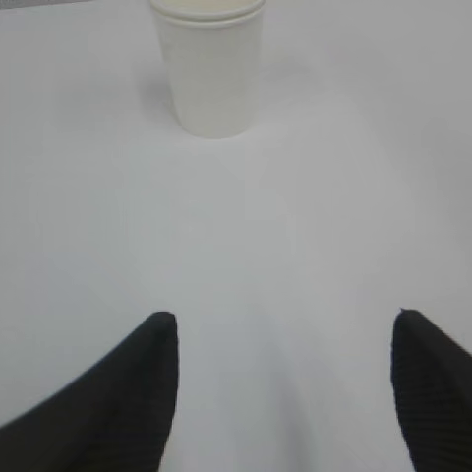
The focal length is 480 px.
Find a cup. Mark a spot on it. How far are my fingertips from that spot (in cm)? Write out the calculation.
Where the fingertips would meet: at (285, 347), depth ≈ 12.0 cm
Cup: at (209, 64), depth ≈ 27.3 cm
Forward = object depth − fingertip depth = 27.3 − 12.0 = 15.3 cm
Right of the fingertips ≈ -4.0 cm
Down from the fingertips ≈ -11.9 cm
Distance = √(forward² + right² + down²) = √(15.3² + (-4.0)² + (-11.9)²) = 19.8 cm
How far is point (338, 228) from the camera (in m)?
0.26
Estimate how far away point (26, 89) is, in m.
0.34
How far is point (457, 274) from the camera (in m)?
0.24
